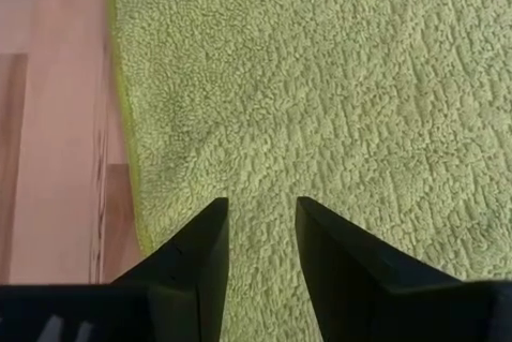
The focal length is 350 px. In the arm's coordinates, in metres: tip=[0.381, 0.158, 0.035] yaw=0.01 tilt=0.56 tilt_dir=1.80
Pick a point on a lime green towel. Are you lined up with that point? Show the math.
Lime green towel: at (367, 86)
Spot straight below the gripper: (265, 213)
Offset right in the image ≈ 0.046 m
Offset up in the image ≈ 0.055 m
Image right, in the arm's axes = (cos(yaw), sin(yaw)) = (cos(0.01), sin(0.01)) = (1.000, 0.010)
Image up, in the arm's axes = (-sin(yaw), cos(yaw)) = (-0.010, 1.000)
Move = offset right × image right + offset up × image up = 0.046 × (1.000, 0.010) + 0.055 × (-0.010, 1.000) = (0.045, 0.055) m
New position = tip + move = (0.381, 0.158) + (0.045, 0.055) = (0.426, 0.213) m
Distance to move = √(0.045² + 0.055²) = 0.071 m
Lined up (within 0.02 m)? 0.071 ≥ 0.02, so no
